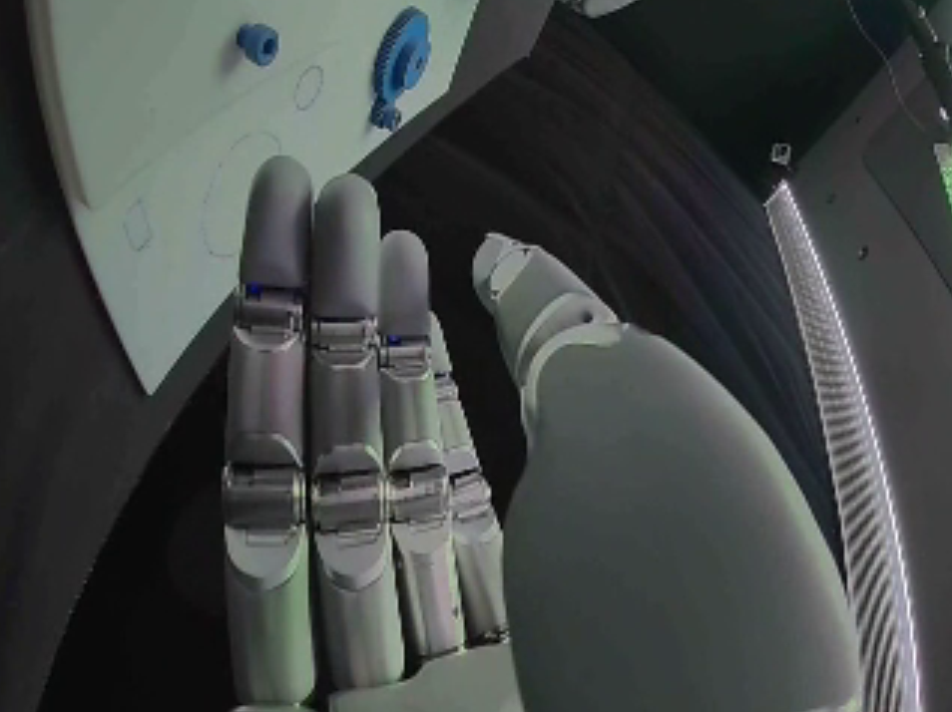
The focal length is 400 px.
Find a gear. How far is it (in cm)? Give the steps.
Position in the image: (402, 49)
Endpoints: (371, 121), (423, 13)
Apparent span = √((423 - 371)² + (121 - 13)²) = 120 px
Physical span ≈ 8.1 cm
Depth = focal length · physical span / apparent span = 400 · 8.1 / 120 = 27.0 cm
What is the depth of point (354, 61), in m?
0.214
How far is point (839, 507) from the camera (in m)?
1.423
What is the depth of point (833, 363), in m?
1.707
